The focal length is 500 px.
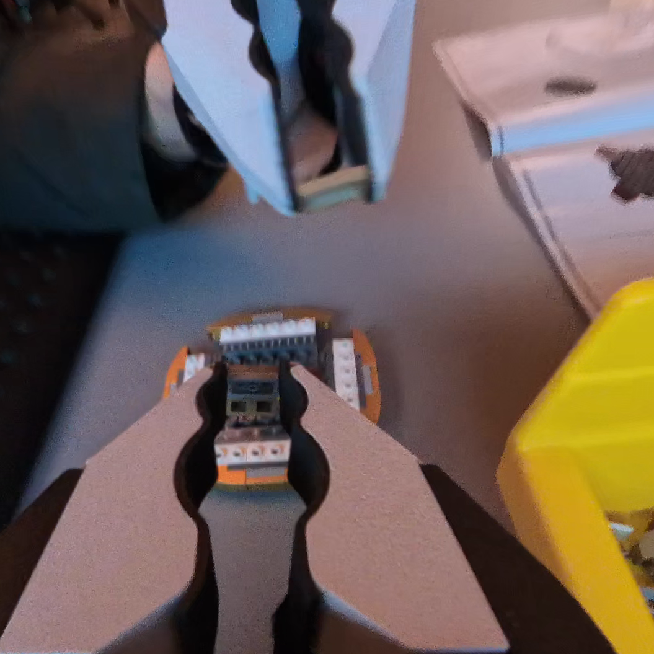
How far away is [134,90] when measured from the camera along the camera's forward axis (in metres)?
0.267

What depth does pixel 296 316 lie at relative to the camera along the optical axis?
26.1 centimetres

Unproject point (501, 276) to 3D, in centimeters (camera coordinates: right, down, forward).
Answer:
(8.8, -2.1, 28.4)

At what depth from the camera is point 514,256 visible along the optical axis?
296mm

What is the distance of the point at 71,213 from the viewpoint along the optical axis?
29.7 centimetres

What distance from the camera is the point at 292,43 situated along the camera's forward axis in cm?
19.6

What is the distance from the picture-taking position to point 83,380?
0.249m

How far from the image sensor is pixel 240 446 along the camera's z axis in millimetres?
204

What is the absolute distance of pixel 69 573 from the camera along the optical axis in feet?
0.211

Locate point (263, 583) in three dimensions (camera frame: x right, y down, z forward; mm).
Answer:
(-24, 98, 172)

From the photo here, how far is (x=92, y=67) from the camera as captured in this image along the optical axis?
27.6cm

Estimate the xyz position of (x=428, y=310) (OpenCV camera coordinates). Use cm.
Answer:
(4.9, -0.4, 27.0)
